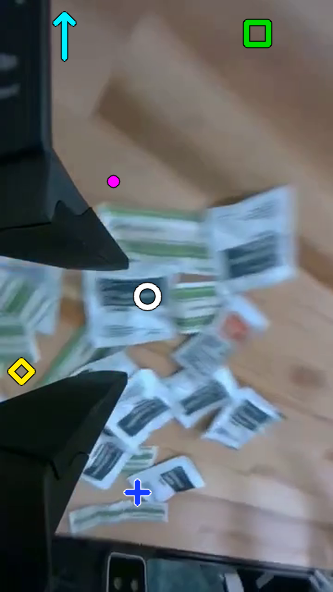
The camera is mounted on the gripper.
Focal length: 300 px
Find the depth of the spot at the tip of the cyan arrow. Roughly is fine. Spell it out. Twelve centimetres
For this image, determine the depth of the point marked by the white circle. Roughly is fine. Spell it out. Seventeen centimetres
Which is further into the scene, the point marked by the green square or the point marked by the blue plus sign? The point marked by the blue plus sign
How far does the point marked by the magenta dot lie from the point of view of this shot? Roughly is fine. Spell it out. Fifteen centimetres
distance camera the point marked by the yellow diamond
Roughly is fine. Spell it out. Nineteen centimetres
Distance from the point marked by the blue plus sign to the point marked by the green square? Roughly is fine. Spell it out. Thirty-three centimetres
